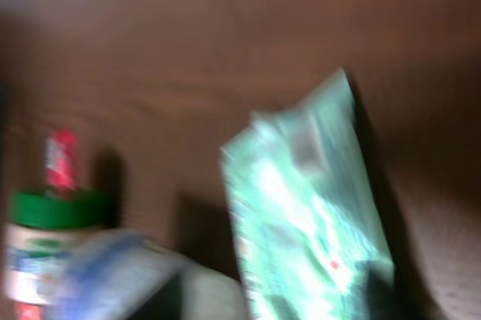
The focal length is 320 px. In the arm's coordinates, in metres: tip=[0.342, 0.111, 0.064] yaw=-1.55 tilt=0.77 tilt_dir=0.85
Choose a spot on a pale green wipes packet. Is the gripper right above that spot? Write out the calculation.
Pale green wipes packet: at (312, 244)
Going straight down, the gripper lands at: (336, 262)
Offset right in the image ~ -0.012 m
Offset up in the image ~ 0.007 m
Image right, in the arm's axes = (cos(yaw), sin(yaw)) = (cos(-1.55), sin(-1.55)) = (0.021, -1.000)
Image up, in the arm's axes = (-sin(yaw), cos(yaw)) = (1.000, 0.021)
Move = offset right * image right + offset up * image up = -0.012 * (0.021, -1.000) + 0.007 * (1.000, 0.021) = (0.007, 0.012) m
New position = tip + move = (0.342, 0.111) + (0.007, 0.012) = (0.349, 0.123) m
Distance to move = sqrt(0.007**2 + 0.012**2) = 0.014 m
Lined up (within 0.02 m)? 0.014 < 0.02, so yes
